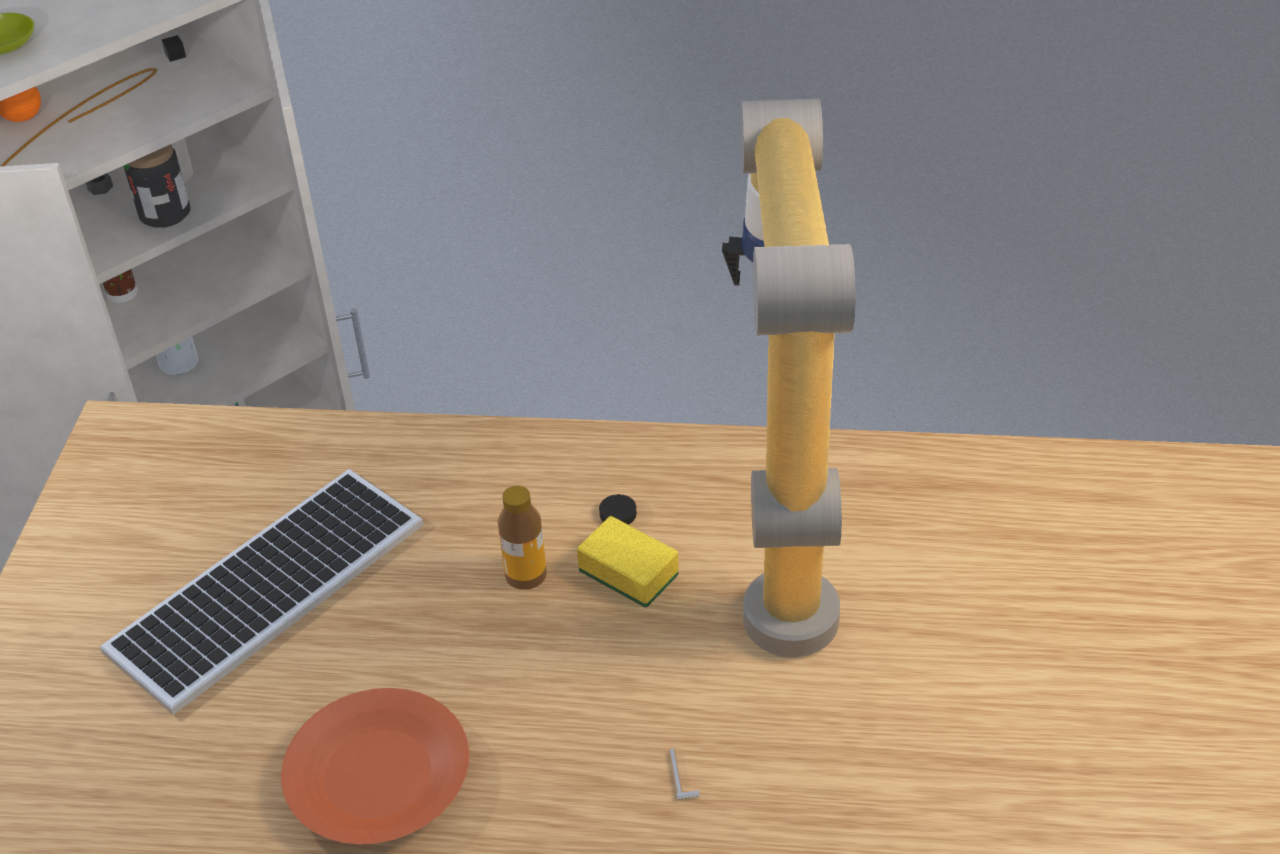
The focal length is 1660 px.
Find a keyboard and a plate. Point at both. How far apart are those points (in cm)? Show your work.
Keyboard: at (259, 590), depth ≈ 185.3 cm
Plate: at (375, 766), depth ≈ 169.0 cm
Difference across the image ≈ 22.5 cm
Depth difference = 185.3 − 169.0 = 16.3 cm
Straight-line distance = √(difference across the image² + depth difference²) = √(22.5² + 16.3²) = 27.8 cm
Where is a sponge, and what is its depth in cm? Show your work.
Pixel: (628, 561)
Edges: (587, 539), (669, 583)
Span in the image = √((669 − 587)² + (583 − 539)²) = 93 px
Real span ≈ 10.4 cm
Distance from the camera = focal length × real span ÷ span in the image = 1660 × 10.4 ÷ 93 = 185.6 cm
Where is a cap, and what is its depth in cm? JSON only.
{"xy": [618, 508], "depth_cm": 193.3}
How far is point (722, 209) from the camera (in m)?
3.748
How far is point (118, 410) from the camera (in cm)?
210.6
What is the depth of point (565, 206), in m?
3.778
